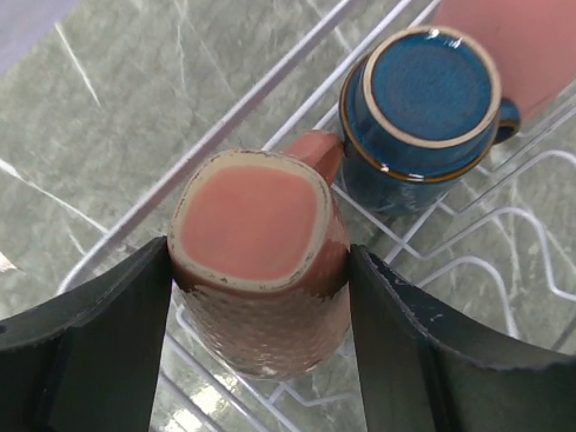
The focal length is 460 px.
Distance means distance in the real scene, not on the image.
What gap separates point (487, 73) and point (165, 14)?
21.0 centimetres

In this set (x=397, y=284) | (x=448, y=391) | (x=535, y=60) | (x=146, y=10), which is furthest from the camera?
(x=146, y=10)

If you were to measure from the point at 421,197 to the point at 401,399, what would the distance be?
0.444 ft

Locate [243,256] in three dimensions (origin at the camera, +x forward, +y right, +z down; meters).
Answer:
(0.123, -0.012, 0.011)

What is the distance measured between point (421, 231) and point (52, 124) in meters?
0.23

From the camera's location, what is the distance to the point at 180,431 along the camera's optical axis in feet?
0.80

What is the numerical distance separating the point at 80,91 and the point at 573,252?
0.31 metres

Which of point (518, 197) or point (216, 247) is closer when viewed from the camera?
point (216, 247)

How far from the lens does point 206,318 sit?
0.463 feet

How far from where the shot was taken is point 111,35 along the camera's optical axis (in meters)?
0.29

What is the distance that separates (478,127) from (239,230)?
9.7 centimetres

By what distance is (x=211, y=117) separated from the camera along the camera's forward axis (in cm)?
27.7

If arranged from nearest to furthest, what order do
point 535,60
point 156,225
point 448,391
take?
point 448,391 < point 535,60 < point 156,225

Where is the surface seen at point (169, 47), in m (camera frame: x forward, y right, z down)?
(0.286, -0.075, -0.106)

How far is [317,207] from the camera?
0.418 ft

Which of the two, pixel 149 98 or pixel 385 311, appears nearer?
pixel 385 311

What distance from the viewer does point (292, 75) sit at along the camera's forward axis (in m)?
0.28

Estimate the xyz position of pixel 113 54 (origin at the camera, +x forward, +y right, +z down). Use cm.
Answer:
(28.5, -11.0, -10.2)

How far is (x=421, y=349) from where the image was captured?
71 millimetres

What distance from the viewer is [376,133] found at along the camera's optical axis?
17.3 centimetres

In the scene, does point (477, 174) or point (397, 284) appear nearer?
point (397, 284)

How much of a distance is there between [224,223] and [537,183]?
0.22m

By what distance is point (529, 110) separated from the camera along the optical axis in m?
0.22
